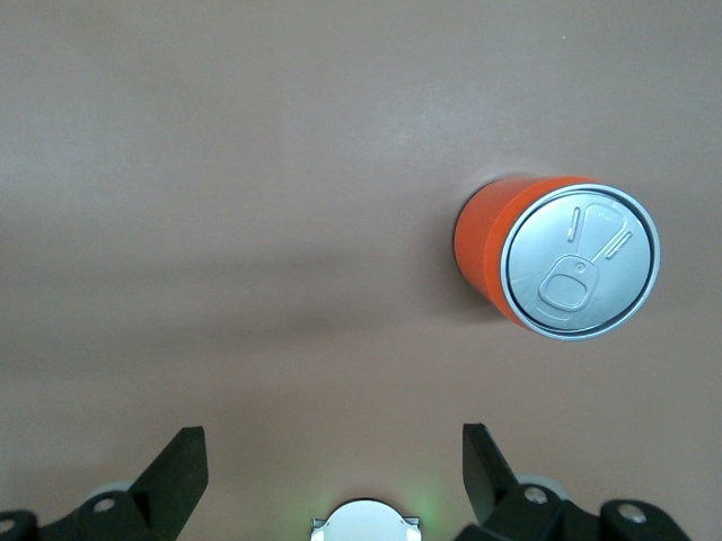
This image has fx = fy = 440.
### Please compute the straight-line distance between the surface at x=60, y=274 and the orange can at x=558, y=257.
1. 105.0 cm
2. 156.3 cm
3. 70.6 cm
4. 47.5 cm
3

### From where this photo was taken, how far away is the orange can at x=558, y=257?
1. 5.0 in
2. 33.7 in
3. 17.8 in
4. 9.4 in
3

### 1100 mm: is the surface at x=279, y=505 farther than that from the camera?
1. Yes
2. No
2

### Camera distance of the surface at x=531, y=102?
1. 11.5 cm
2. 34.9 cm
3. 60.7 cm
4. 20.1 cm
3

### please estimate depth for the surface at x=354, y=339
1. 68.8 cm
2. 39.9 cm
1

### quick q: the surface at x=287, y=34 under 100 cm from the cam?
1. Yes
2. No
1

